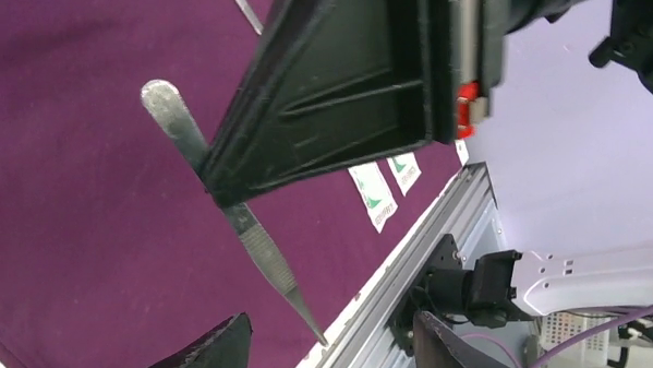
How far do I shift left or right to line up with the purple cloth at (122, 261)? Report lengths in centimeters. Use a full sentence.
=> The side offset from the fingertips to the purple cloth at (122, 261) works out to 15.2 centimeters to the left.
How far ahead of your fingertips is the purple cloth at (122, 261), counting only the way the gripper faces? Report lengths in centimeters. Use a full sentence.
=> Along the tool axis, the purple cloth at (122, 261) sits beyond the tool tip by 10.6 centimeters.
